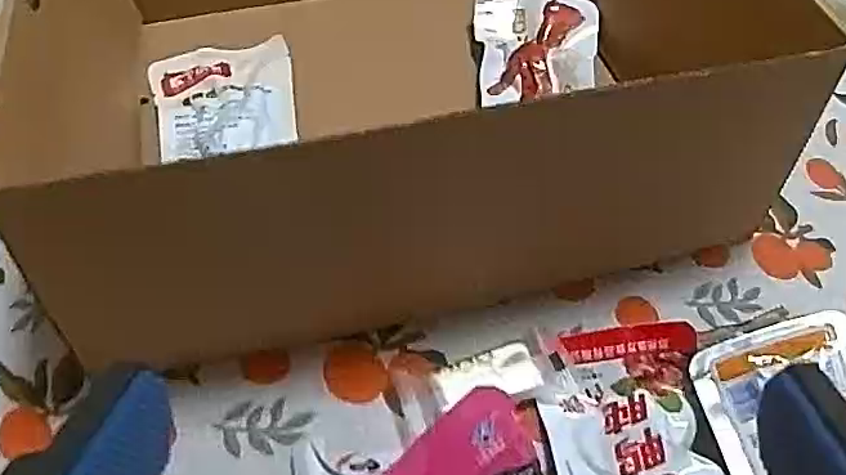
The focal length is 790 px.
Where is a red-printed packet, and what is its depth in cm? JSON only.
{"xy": [535, 48], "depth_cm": 42.5}
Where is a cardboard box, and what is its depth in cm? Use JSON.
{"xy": [399, 228], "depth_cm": 26.3}
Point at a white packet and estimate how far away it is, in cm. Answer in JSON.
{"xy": [222, 106], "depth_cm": 38.0}
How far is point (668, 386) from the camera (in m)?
0.300
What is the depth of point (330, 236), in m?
0.255
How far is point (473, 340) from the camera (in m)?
0.320
